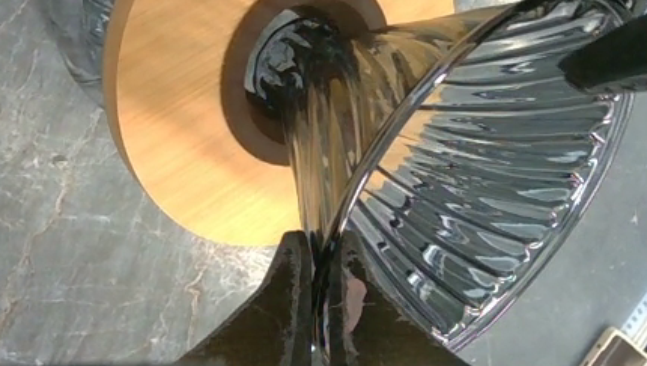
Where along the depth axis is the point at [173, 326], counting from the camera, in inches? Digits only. 14.0
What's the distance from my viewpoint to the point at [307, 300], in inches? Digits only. 4.0
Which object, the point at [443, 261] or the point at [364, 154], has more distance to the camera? point at [443, 261]
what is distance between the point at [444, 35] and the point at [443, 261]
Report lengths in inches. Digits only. 3.2
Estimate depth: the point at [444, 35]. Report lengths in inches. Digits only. 5.0
